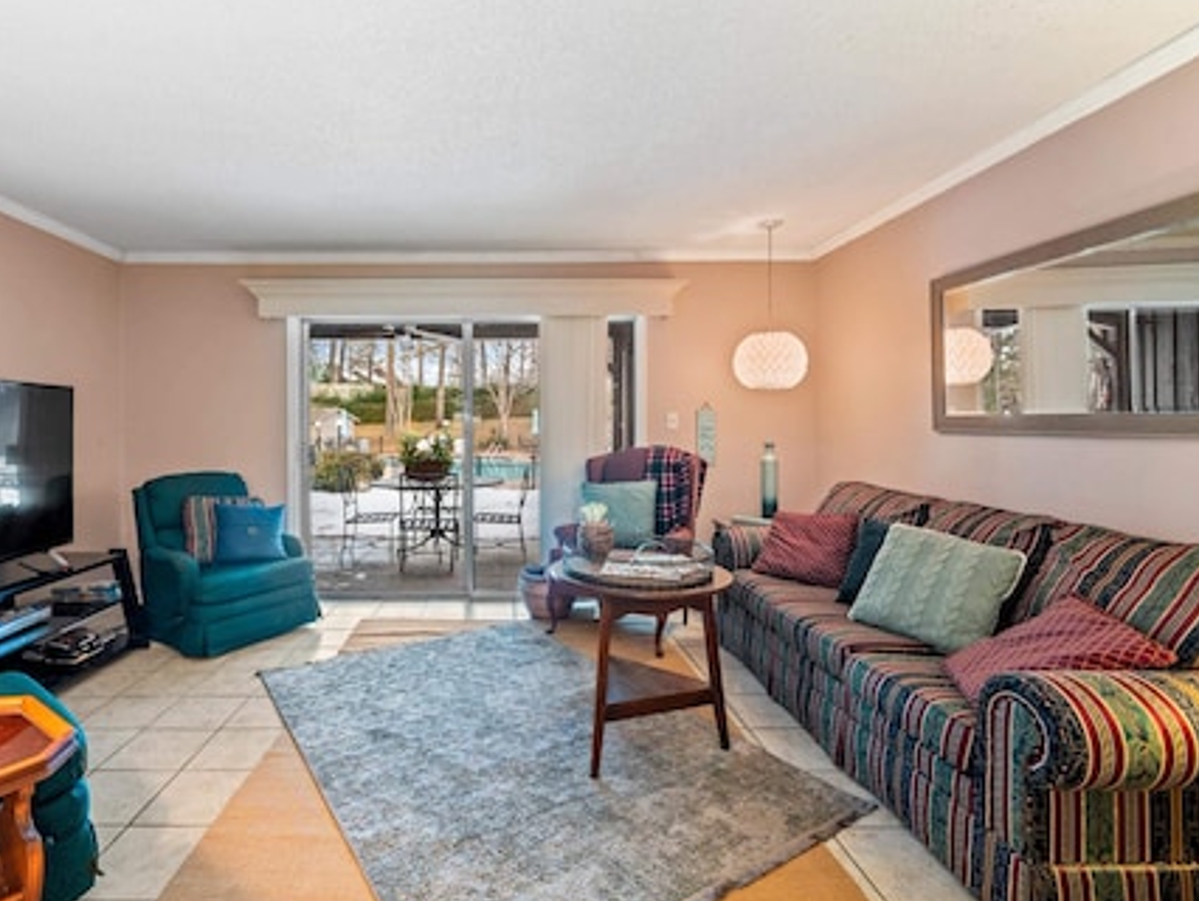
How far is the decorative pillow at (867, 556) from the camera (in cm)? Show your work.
Edges: (878, 518), (842, 603)
Real size ≈ 41.3 cm
Size in the image = √((878 − 842)² + (603 − 518)²) = 92 px
Focal length ≈ 680 px
Distance = focal length × real size / size in the image = 680 × 41.3 / 92 = 305.3 cm
